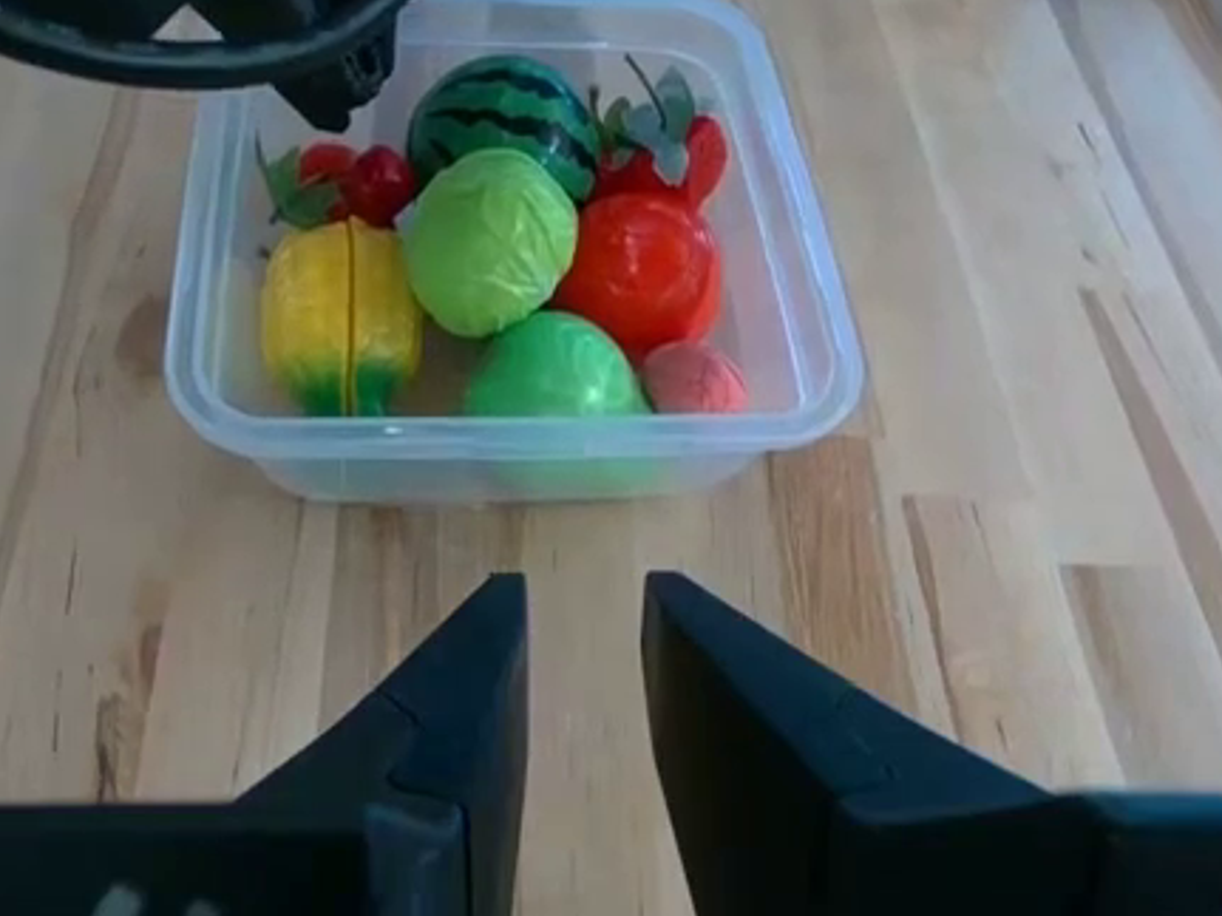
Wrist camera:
<question>teleop here, will the Produce at (489,233) fit between the pads at 30 mm open?
[A] Yes [B] No</question>
<answer>[B] No</answer>
<question>Please tell me the depth of the Produce at (489,233) as seen from the camera.
[A] 114 mm [B] 244 mm</question>
<answer>[B] 244 mm</answer>
